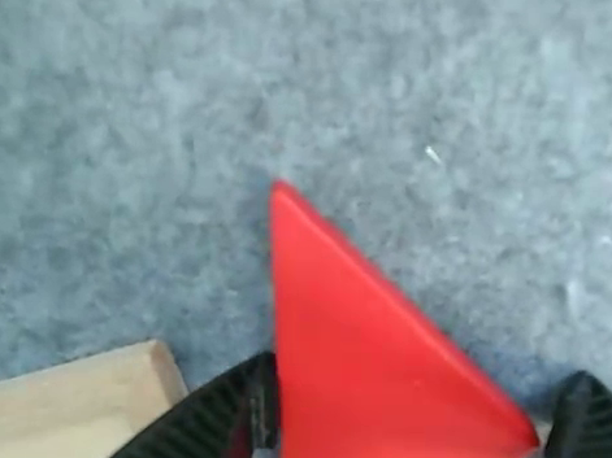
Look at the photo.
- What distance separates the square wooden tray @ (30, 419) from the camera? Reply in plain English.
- The square wooden tray @ (30, 419) appears at a camera distance of 11.9 centimeters.
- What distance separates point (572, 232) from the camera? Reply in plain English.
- Point (572, 232) appears at a camera distance of 10.5 centimeters.
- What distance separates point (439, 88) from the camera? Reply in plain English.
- Point (439, 88) appears at a camera distance of 10.2 centimeters.
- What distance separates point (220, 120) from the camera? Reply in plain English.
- Point (220, 120) appears at a camera distance of 10.8 centimeters.
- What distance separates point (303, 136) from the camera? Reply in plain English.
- Point (303, 136) appears at a camera distance of 10.7 centimeters.
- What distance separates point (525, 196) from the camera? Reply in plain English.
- Point (525, 196) appears at a camera distance of 10.4 centimeters.
